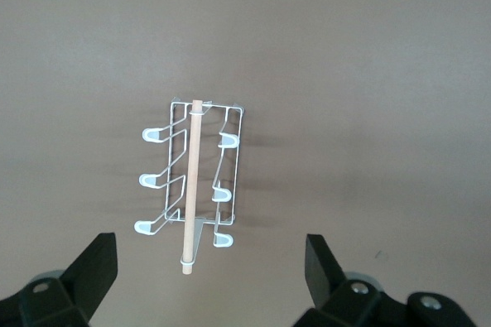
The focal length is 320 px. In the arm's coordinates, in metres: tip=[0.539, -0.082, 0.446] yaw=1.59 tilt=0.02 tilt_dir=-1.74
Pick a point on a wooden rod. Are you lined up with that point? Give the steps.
Wooden rod: pixel (198, 103)
Spot straight below the gripper: (229, 144)
Gap right in the picture ≈ -0.037 m
Gap up in the picture ≈ 0.077 m
Picture right, in the arm's axes = (cos(yaw), sin(yaw)) = (cos(1.59), sin(1.59)) = (-0.019, 1.000)
Picture up, in the arm's axes = (-sin(yaw), cos(yaw)) = (-1.000, -0.019)
Move = gap right * picture right + gap up * picture up = -0.037 * (-0.019, 1.000) + 0.077 * (-1.000, -0.019) = (-0.076, -0.038) m
Goal = tip + move = (0.539, -0.082) + (-0.076, -0.038) = (0.463, -0.120) m
Distance to move = sqrt((-0.076)^2 + (-0.038)^2) = 0.085 m
Lined up (within 0.02 m)? 0.085 >= 0.02, so no
